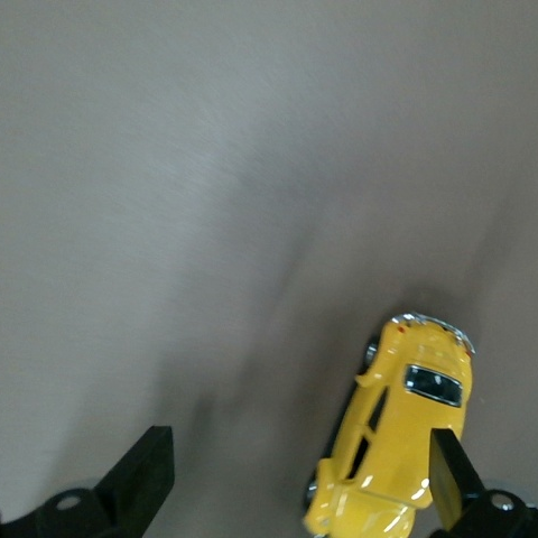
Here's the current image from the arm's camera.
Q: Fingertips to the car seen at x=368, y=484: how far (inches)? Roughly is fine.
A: 1 inch
